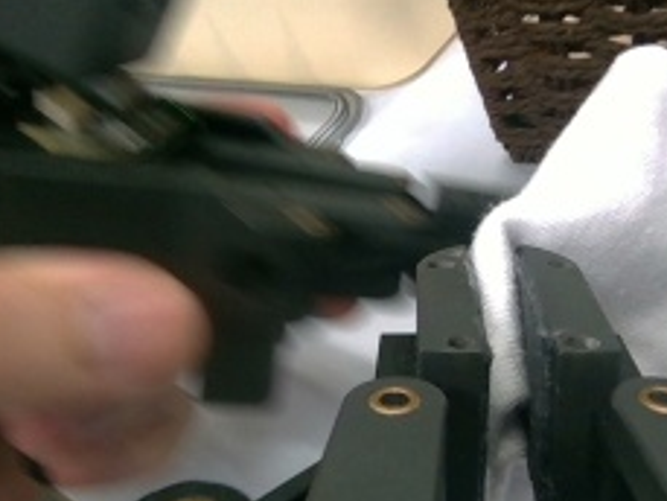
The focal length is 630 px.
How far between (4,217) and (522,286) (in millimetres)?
91

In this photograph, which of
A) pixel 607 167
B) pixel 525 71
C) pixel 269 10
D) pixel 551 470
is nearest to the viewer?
pixel 551 470

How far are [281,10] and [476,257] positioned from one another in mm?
244

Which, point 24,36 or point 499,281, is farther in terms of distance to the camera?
point 24,36

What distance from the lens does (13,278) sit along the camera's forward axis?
103 mm

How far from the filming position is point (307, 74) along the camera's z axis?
0.337m

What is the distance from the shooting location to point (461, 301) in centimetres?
8.6

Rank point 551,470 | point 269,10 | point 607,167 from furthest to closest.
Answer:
point 269,10 > point 607,167 > point 551,470

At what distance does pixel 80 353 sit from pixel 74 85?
0.194ft

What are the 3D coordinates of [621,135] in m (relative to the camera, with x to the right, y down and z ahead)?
(0.046, -0.019, 0.096)

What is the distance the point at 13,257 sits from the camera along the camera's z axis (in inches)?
4.90

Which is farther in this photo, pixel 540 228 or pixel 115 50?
pixel 115 50

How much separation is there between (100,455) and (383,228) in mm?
73

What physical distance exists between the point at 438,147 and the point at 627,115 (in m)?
0.169

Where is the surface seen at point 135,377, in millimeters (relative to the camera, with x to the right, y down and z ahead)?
(-31, 20, 107)

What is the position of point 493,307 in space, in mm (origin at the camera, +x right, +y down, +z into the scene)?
(24, 9, 93)

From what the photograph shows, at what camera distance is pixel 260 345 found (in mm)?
127

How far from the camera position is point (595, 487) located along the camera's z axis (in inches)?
2.82

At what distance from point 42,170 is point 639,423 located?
0.344 ft

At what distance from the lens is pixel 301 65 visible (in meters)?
0.336

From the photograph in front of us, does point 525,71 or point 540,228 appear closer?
point 540,228

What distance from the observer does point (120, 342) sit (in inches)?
4.13

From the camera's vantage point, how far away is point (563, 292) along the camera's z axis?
83 millimetres
